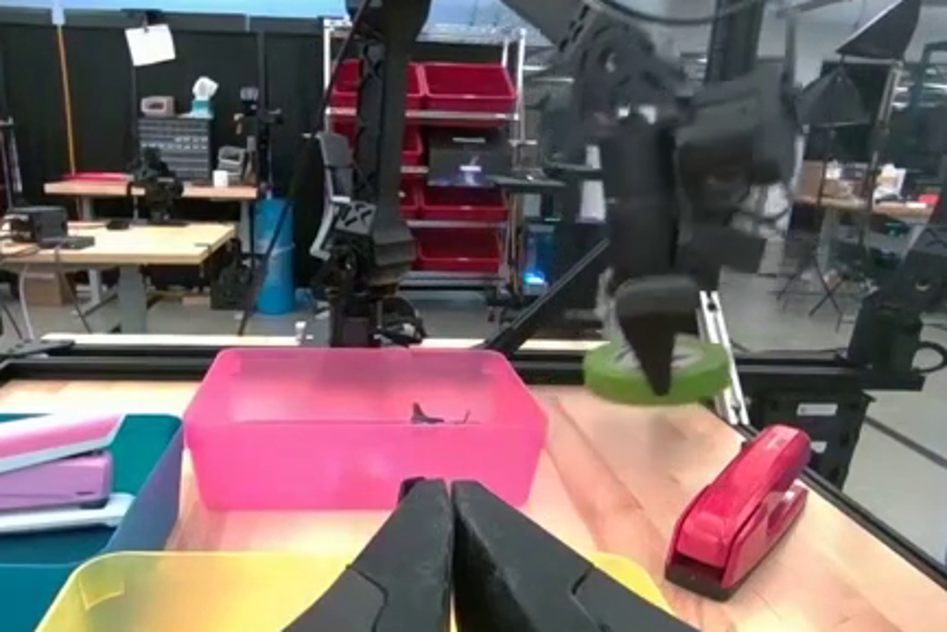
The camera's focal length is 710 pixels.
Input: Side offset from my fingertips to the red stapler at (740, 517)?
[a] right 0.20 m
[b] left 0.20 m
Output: a
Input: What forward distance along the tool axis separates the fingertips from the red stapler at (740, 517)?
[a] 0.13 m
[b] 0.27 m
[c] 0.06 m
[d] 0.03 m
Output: b
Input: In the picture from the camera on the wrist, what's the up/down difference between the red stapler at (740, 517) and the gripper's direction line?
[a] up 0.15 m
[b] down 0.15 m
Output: b
